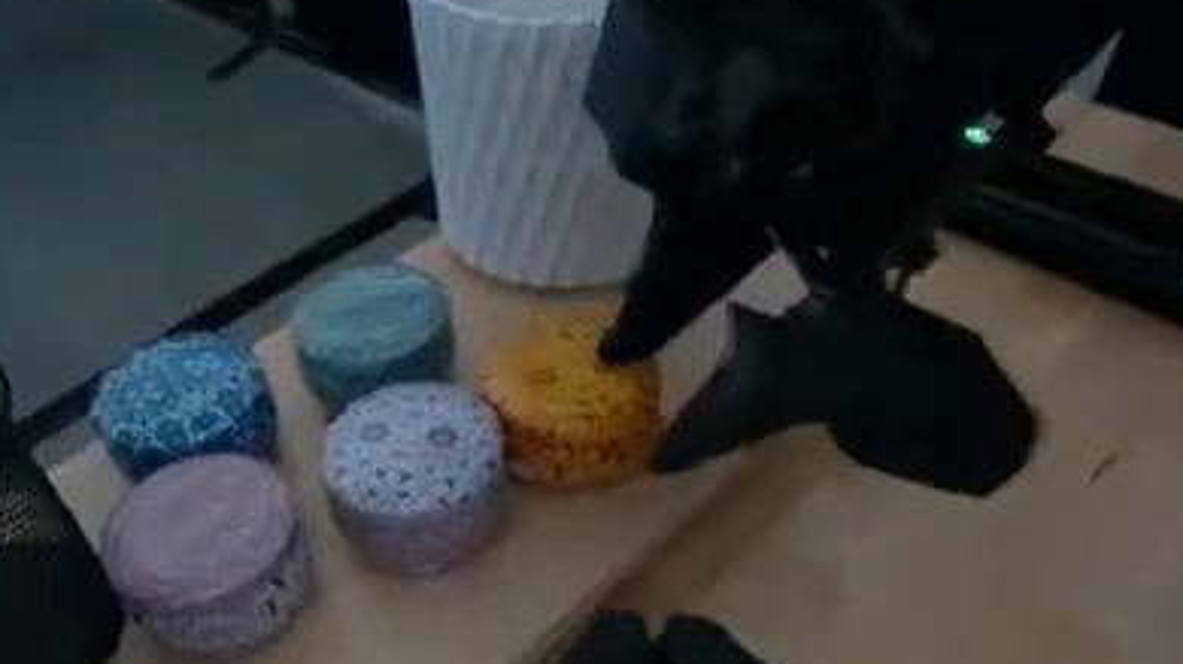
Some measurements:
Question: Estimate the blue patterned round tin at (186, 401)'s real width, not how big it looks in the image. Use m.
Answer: Approximately 0.06m.

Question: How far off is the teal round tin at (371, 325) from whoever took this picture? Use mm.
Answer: Approximately 377mm.

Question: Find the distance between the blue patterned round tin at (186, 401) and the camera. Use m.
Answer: Approximately 0.35m.

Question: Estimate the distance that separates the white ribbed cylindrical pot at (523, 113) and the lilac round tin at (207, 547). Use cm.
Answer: Approximately 20cm.

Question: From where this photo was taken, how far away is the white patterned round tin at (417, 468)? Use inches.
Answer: Approximately 13in.

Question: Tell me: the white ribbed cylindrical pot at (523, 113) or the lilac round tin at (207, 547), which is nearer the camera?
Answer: The lilac round tin.

